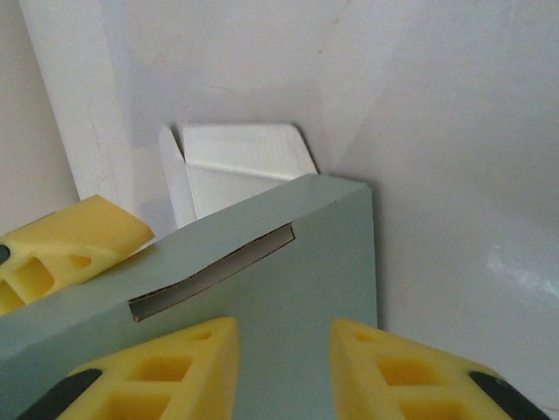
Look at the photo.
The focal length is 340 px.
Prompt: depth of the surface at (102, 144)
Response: Roughly 39.3 centimetres from the viewpoint.

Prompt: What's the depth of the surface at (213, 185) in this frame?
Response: About 23.0 centimetres from the camera.

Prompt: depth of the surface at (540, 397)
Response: It's 11.4 centimetres away.

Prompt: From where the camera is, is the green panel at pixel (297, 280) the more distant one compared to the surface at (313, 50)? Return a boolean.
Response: false

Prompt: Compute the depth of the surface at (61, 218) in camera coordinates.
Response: I'd estimate 10.4 centimetres.

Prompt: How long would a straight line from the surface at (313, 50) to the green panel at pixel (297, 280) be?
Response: 8.9 centimetres

